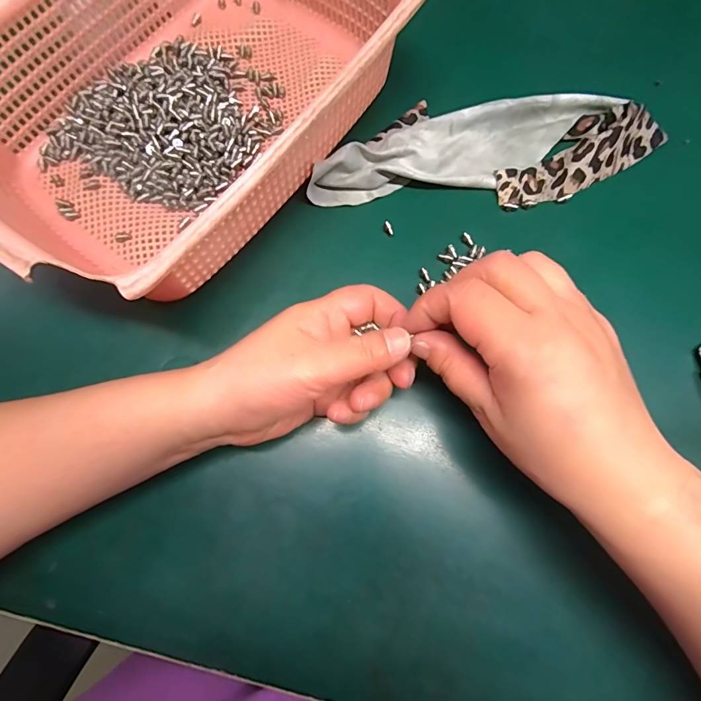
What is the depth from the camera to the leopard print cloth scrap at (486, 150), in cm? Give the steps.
Opposite edges: (335, 152), (654, 150)
True size across the line of sight ≈ 22.5 cm
Apparent size = √((654 - 335)² + (152 - 150)²) = 319 px
Focal length ≈ 400 px
Distance = focal length × true size / apparent size = 400 × 22.5 / 319 = 28.2 cm
